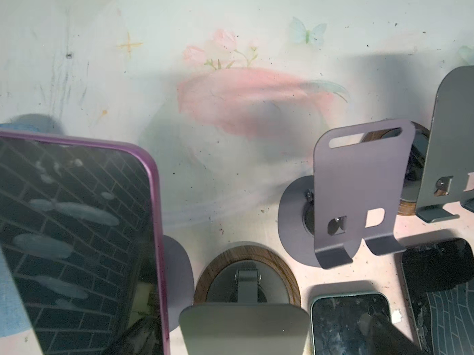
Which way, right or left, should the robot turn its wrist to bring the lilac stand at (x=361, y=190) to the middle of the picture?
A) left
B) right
B
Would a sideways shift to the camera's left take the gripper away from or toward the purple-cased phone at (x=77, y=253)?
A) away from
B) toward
B
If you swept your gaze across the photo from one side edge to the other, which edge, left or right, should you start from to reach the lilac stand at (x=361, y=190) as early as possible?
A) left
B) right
B
